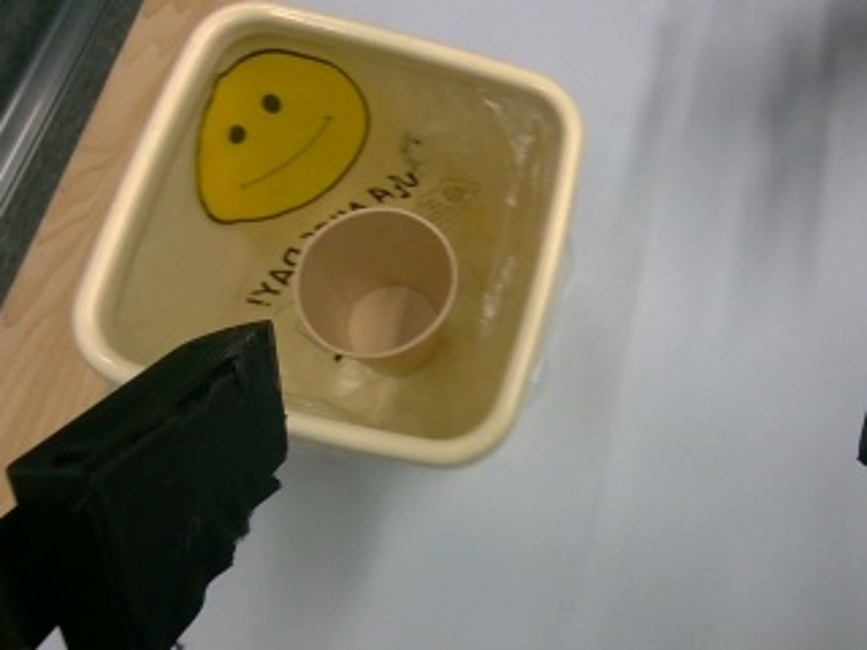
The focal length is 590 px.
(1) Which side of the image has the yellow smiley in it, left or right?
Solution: left
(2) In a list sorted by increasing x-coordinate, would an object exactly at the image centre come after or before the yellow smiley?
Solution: after
